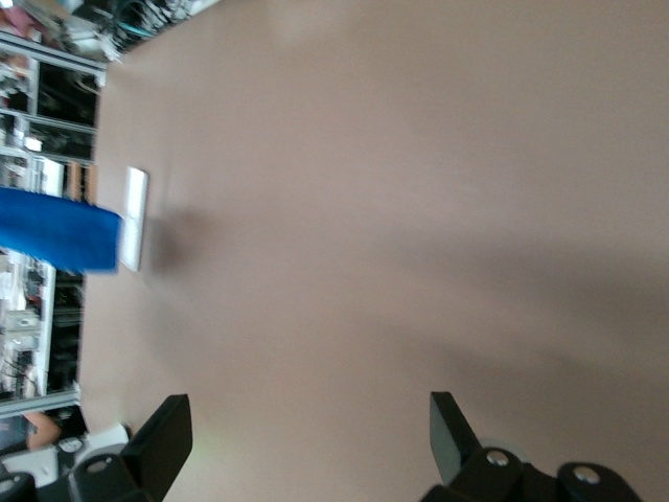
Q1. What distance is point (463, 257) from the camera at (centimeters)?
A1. 32.1 cm.

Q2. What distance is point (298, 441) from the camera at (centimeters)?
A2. 47.1 cm.

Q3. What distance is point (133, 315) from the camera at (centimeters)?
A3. 95.6 cm.

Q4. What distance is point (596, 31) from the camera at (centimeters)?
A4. 25.7 cm.

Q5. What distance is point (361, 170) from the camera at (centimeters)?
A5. 41.3 cm.

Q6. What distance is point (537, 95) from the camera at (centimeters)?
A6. 28.3 cm.

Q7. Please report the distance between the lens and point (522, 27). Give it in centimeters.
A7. 29.4 cm.

